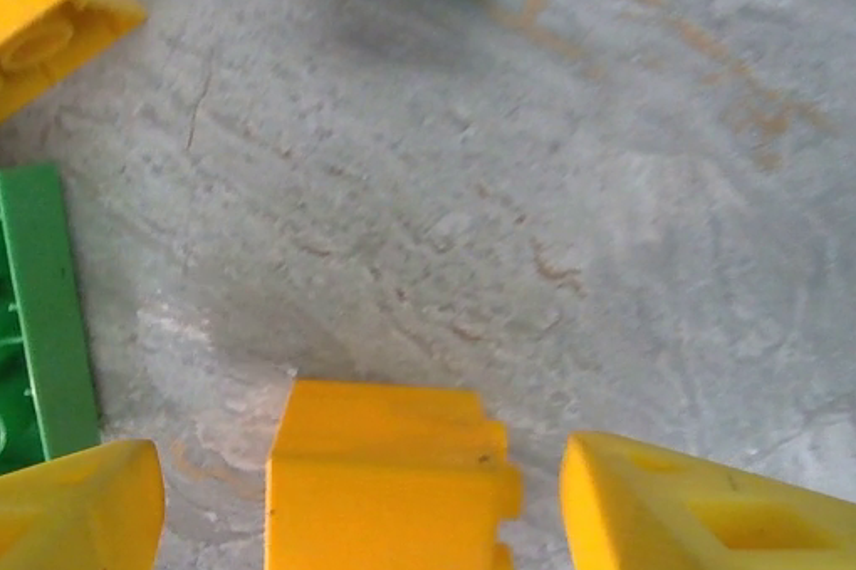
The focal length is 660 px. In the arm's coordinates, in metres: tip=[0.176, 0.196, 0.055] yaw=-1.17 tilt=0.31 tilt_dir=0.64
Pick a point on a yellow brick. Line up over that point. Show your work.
Yellow brick: at (385, 508)
Spot straight below the gripper: (375, 362)
Error right in the picture ≈ 0.003 m
Error up in the picture ≈ -0.013 m
Picture right, in the arm's axes = (cos(yaw), sin(yaw)) = (cos(-1.17), sin(-1.17)) = (0.390, -0.921)
Picture up, in the arm's axes = (-sin(yaw), cos(yaw)) = (0.921, 0.390)
Move = error right × picture right + error up × picture up = 0.003 × (0.390, -0.921) + (-0.013) × (0.921, 0.390) = (-0.011, -0.008) m
Goal = tip + move = (0.176, 0.196) + (-0.011, -0.008) = (0.165, 0.188) m
Distance to move = √((-0.011)² + (-0.008)²) = 0.014 m
Lined up before the move (within 0.02 m)? 0.014 < 0.02, so yes
